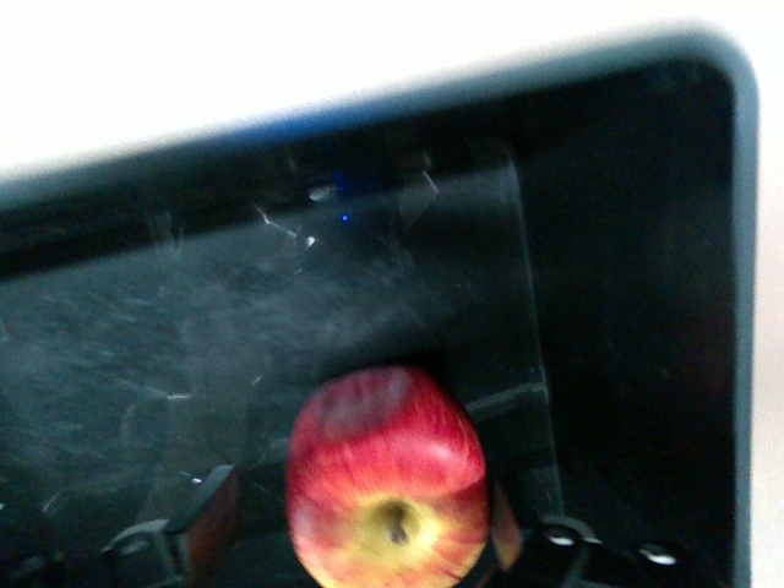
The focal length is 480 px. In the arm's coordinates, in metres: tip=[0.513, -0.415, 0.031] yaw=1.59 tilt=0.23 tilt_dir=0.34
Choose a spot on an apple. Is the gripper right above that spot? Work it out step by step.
Apple: pixel (387, 502)
Spot straight below the gripper: (366, 478)
Gap right in the picture ≈ 0.006 m
Gap up in the picture ≈ 0.012 m, ignoring height (the point only appears below the landing spot because of the viewpoint)
Picture right, in the arm's axes = (cos(yaw), sin(yaw)) = (cos(1.59), sin(1.59)) = (-0.019, 1.000)
Picture up, in the arm's axes = (-sin(yaw), cos(yaw)) = (-1.000, -0.019)
Move = gap right · picture right + gap up · picture up = 0.006 · (-0.019, 1.000) + 0.012 · (-1.000, -0.019) = (-0.012, 0.006) m
Goal = tip + move = (0.513, -0.415) + (-0.012, 0.006) = (0.501, -0.409) m
Distance to move = √((-0.012)² + 0.006²) = 0.013 m
Lined up (within 0.02 m)? 0.013 < 0.02, so yes
